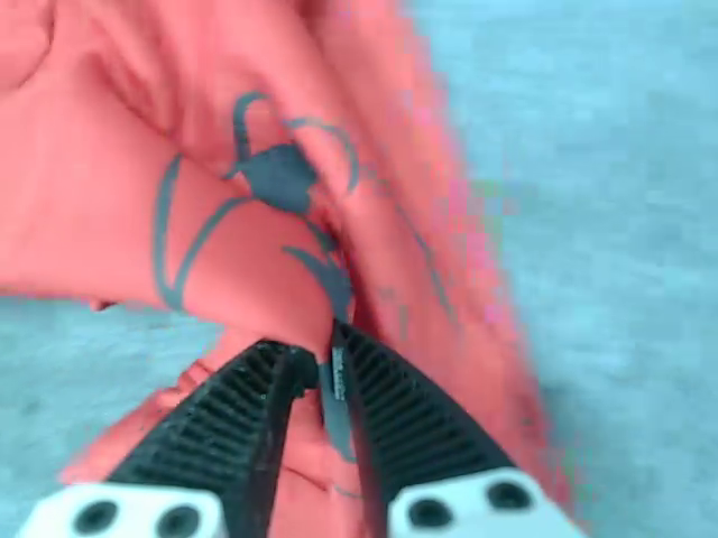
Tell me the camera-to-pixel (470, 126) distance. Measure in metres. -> Approximately 0.161 m
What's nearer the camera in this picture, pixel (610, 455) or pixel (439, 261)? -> Pixel (439, 261)
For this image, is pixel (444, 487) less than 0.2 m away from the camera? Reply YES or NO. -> YES
